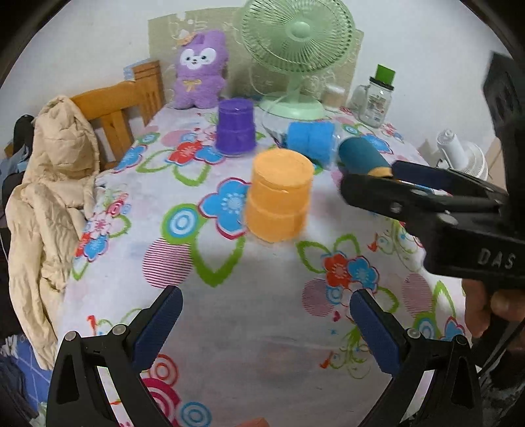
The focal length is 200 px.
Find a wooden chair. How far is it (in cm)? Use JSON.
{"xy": [116, 97], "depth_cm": 36.9}
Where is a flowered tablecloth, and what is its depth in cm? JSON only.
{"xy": [230, 312], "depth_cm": 16.7}
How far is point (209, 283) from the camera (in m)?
0.181
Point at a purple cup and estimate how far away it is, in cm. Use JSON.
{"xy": [235, 126], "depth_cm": 25.9}
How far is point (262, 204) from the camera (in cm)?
17.3
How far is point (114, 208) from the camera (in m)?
0.221
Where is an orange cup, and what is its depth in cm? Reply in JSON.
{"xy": [279, 194], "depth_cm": 15.9}
